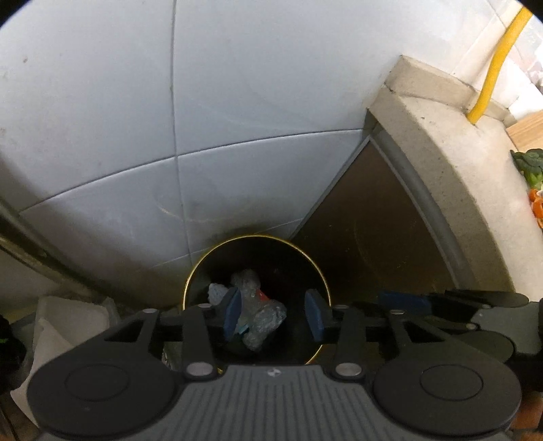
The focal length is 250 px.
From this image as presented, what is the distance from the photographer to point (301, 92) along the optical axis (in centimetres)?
19.1

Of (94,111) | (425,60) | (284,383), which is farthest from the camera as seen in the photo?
(425,60)

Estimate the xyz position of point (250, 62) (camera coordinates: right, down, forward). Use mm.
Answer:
(-16, -120, 146)

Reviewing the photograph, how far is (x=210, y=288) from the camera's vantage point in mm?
470

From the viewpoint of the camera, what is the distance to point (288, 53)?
0.148 m

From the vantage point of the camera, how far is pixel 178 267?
1.439 ft

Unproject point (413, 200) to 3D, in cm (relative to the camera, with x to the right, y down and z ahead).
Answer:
(15.9, -3.9, 25.3)

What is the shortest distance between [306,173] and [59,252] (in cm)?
33.0

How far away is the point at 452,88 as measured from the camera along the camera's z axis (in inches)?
8.82

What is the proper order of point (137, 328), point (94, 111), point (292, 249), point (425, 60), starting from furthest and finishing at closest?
1. point (292, 249)
2. point (425, 60)
3. point (94, 111)
4. point (137, 328)

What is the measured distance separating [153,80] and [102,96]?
0.115 feet

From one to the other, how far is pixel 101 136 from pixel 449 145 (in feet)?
1.000

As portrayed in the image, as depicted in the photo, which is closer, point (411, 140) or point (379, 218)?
point (411, 140)

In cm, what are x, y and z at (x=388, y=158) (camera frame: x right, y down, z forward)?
(13.6, -9.2, 26.7)

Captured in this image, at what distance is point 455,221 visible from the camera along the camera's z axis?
192mm

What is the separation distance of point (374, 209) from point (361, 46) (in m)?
0.214

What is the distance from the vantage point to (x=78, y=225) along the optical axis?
205 mm

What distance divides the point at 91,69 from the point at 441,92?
1.150ft

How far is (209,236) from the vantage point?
0.381 m

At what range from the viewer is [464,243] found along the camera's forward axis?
18.8 centimetres

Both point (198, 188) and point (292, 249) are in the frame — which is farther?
point (292, 249)

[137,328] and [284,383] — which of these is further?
[137,328]

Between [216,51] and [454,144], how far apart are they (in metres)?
0.236
